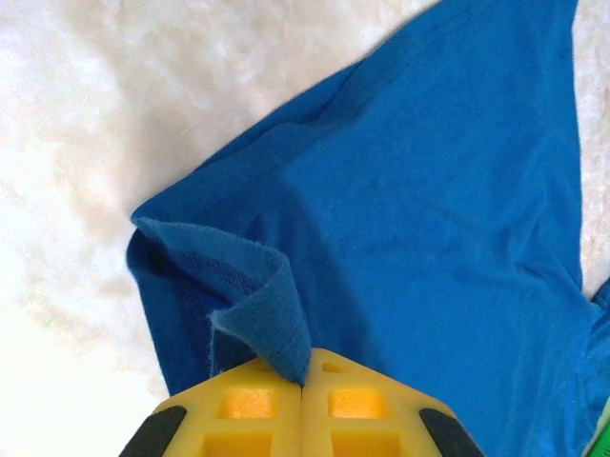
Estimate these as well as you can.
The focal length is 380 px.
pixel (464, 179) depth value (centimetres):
27.2
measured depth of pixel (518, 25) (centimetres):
26.5
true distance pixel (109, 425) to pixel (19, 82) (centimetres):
15.3
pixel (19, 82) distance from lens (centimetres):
13.4
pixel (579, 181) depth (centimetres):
34.9
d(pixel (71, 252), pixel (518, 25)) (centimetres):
31.6
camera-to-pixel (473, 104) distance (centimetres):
26.1
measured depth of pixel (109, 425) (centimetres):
17.7
